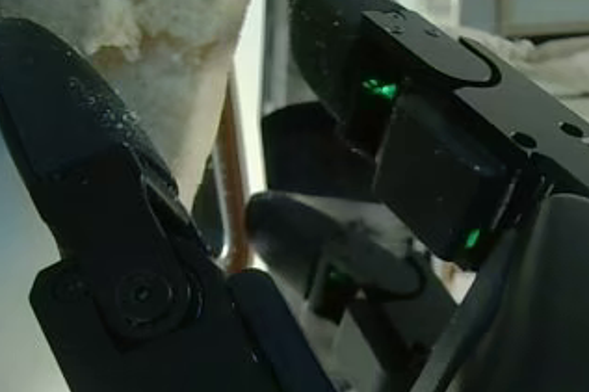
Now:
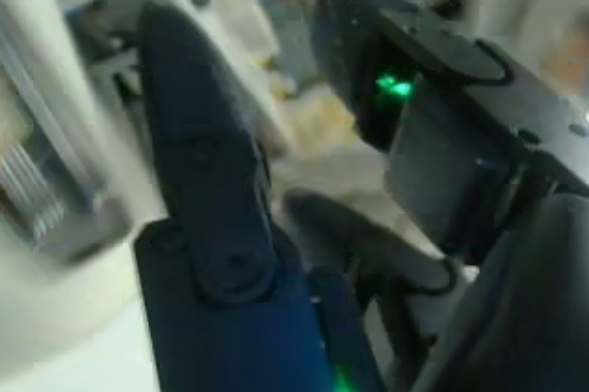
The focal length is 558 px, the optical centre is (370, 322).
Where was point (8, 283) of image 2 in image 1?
hidden
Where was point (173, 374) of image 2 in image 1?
on the gripper
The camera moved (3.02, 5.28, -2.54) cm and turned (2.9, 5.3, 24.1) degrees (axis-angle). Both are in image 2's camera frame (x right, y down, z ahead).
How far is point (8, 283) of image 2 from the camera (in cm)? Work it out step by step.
Same point in image 1: hidden, so can't triangulate
Depth ≈ 13.9 cm
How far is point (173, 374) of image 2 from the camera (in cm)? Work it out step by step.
Same point in image 1: it moves with the camera, so can't triangulate
Depth ≈ 7.2 cm
